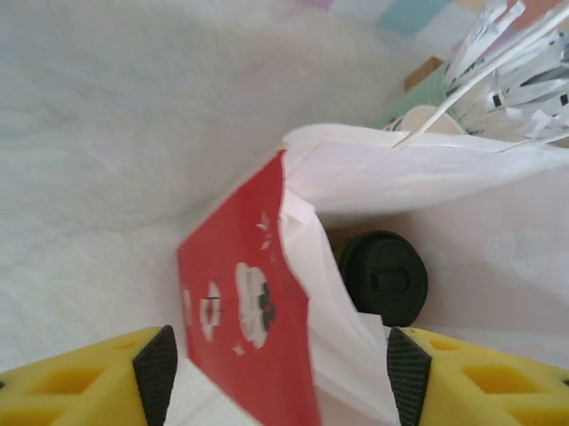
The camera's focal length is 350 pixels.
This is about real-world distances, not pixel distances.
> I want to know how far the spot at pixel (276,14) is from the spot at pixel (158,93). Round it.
9 inches
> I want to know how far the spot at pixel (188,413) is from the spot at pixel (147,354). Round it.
11 inches
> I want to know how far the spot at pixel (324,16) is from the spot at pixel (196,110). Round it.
11 inches
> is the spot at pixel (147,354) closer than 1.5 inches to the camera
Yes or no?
no
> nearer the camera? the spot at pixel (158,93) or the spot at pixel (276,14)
the spot at pixel (158,93)
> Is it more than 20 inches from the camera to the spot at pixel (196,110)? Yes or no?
no
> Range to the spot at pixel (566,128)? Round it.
12 inches
